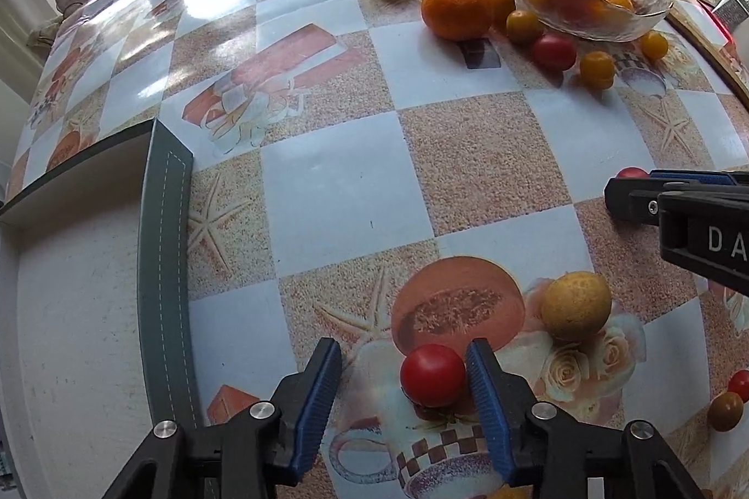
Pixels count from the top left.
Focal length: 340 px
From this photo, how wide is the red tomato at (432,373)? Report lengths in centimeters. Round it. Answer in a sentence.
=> A gripper closing on the red tomato at (432,373) needs an opening of about 2 cm.
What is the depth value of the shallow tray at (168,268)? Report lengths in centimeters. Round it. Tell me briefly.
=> The depth of the shallow tray at (168,268) is 11 cm.
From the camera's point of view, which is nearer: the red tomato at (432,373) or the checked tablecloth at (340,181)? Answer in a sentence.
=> Looking at the red tomato at (432,373) and the checked tablecloth at (340,181), the camera sits closer to the red tomato.
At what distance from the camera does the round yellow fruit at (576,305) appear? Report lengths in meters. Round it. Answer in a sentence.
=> The distance between the lens and the round yellow fruit at (576,305) is 0.11 m.
